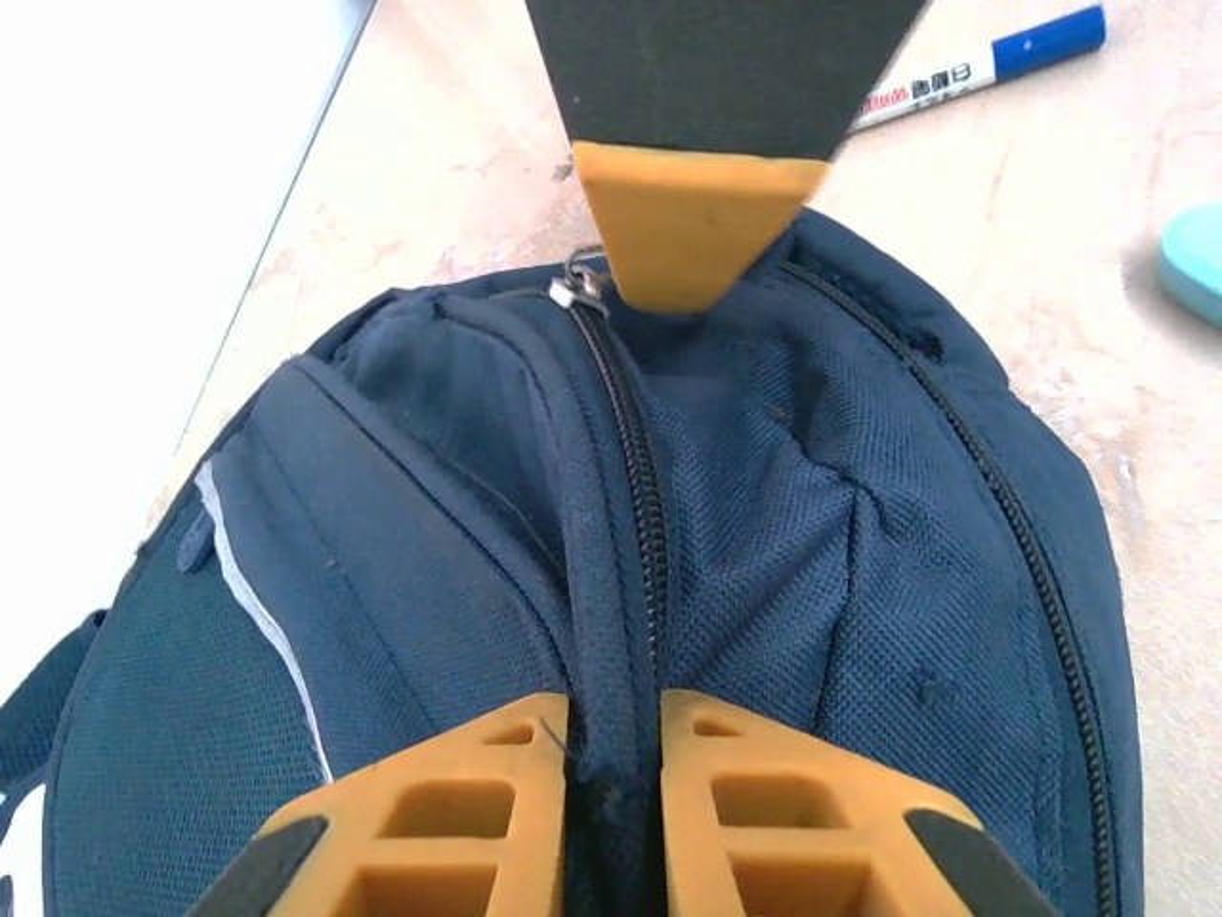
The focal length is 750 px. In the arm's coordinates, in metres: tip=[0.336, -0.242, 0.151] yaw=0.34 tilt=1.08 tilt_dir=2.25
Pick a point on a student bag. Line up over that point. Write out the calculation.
Student bag: at (821, 575)
Going straight down, the gripper lands at: (875, 807)
Offset right in the image ~ 0.023 m (measured parallel to the ground, though from here the point appears left of the landing spot)
Offset up in the image ~ 0.024 m
Image right, in the arm's axes = (cos(yaw), sin(yaw)) = (cos(0.34), sin(0.34)) = (0.943, 0.333)
Image up, in the arm's axes = (-sin(yaw), cos(yaw)) = (-0.333, 0.943)
Move = offset right * image right + offset up * image up = 0.023 * (0.943, 0.333) + 0.024 * (-0.333, 0.943) = (0.014, 0.030) m
Goal = tip + move = (0.336, -0.242) + (0.014, 0.030) = (0.350, -0.212) m
Length of the move = sqrt(0.014**2 + 0.030**2) = 0.033 m
Lined up before the move (within 0.02 m)? 0.033 >= 0.02, so no
